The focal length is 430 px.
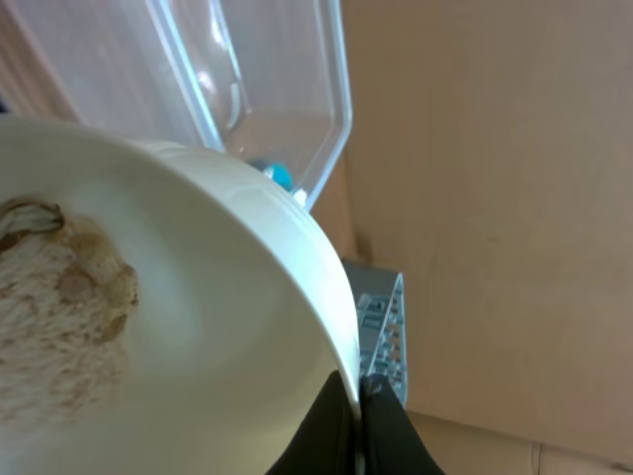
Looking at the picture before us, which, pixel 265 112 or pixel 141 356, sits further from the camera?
pixel 265 112

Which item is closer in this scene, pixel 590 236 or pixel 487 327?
pixel 590 236

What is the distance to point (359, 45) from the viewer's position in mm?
545

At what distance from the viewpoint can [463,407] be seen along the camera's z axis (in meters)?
1.117

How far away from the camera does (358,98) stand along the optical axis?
0.598 metres

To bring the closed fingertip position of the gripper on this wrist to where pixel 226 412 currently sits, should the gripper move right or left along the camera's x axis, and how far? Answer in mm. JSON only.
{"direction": "left", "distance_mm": 35}

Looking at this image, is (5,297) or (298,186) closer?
(5,297)

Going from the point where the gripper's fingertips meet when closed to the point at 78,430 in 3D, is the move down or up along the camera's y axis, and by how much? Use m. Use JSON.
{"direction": "down", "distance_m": 0.021}

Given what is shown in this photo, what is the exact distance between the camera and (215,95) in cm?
36.0

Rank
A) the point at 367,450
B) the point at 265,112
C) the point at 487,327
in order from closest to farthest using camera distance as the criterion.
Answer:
1. the point at 367,450
2. the point at 265,112
3. the point at 487,327

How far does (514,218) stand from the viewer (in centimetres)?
64.1

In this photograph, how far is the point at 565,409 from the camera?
96.3cm

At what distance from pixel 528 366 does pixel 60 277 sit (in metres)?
0.978

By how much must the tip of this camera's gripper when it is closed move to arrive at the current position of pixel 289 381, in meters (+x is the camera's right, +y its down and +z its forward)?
(-0.016, 0.008, 0.031)

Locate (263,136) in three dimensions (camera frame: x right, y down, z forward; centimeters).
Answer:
(-4.8, -9.3, 40.1)

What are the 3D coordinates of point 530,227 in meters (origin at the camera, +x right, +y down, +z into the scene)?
(0.336, -0.016, 0.642)

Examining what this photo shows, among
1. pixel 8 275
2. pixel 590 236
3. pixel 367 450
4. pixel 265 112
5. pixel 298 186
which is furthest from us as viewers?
pixel 590 236

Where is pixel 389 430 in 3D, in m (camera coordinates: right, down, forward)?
(0.011, 0.030, 0.065)

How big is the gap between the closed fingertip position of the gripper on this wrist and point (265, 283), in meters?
0.039

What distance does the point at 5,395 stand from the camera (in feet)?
0.382

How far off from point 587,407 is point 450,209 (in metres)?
0.651

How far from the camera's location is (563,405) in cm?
95.6

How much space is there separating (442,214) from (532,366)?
0.458 meters

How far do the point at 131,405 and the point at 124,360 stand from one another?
0.014 metres

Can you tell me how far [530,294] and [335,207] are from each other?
395 mm

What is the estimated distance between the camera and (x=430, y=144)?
0.607 metres
